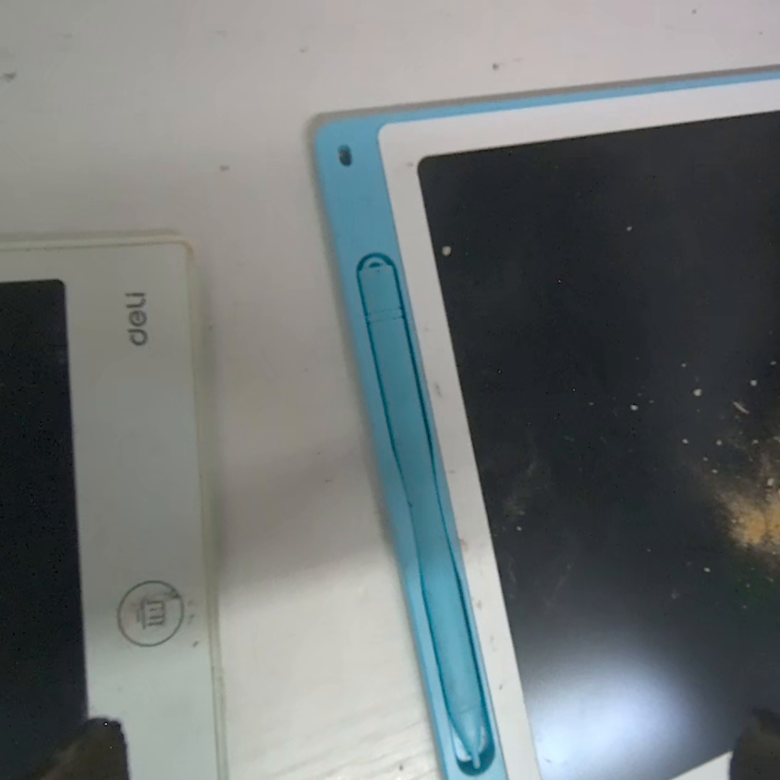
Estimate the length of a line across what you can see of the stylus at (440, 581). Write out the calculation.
Physical size ≈ 12.6 cm
Endpoints: (373, 255), (479, 769)
Apparent size = √((479 − 373)² + (769 − 255)²) = 525 px
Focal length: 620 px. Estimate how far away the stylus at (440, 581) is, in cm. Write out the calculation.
Distance = focal length × physical size ÷ apparent size = 620 × 12.6 ÷ 525 = 14.9 cm
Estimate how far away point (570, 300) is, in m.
0.171
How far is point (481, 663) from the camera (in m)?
0.161
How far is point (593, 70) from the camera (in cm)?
17.6
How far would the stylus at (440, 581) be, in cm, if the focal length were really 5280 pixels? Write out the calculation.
Distance = focal length × physical size ÷ apparent size = 5280 × 12.6 ÷ 525 = 126.7 cm
